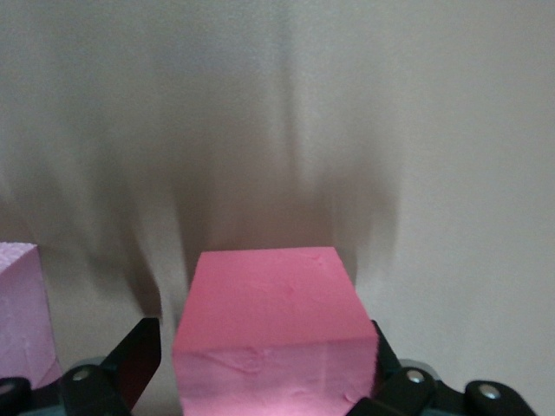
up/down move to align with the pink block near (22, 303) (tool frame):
up: 2.8 cm
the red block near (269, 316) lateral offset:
right: 0.7 cm
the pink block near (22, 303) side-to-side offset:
left: 9.2 cm
